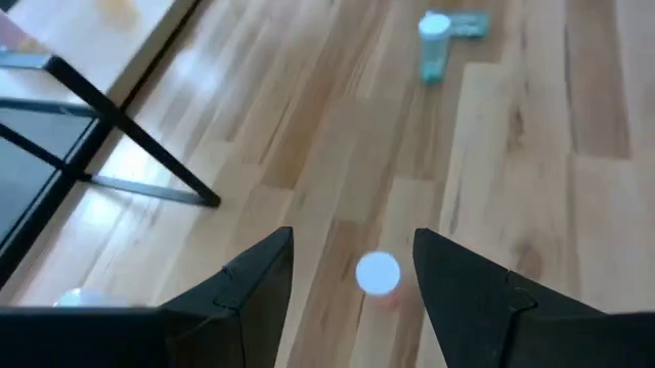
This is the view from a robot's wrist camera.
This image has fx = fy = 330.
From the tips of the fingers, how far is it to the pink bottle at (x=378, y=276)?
I'd put it at 95 millimeters.
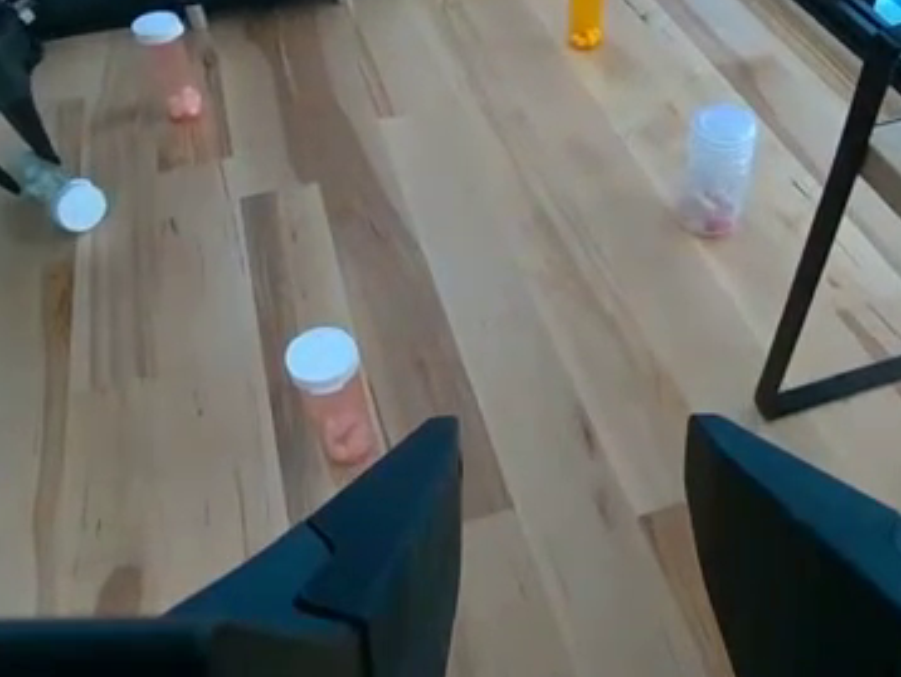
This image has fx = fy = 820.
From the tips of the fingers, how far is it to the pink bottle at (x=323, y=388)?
I'd put it at 202 millimeters.
